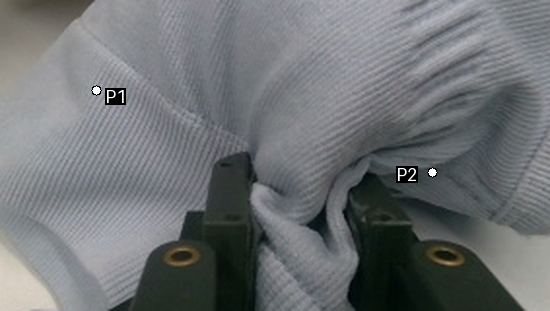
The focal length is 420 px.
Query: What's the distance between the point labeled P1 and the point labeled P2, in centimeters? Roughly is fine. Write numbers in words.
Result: eight centimetres
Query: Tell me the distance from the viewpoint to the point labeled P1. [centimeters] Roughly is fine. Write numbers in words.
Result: ten centimetres
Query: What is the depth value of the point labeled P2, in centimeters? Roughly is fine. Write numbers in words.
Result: ten centimetres
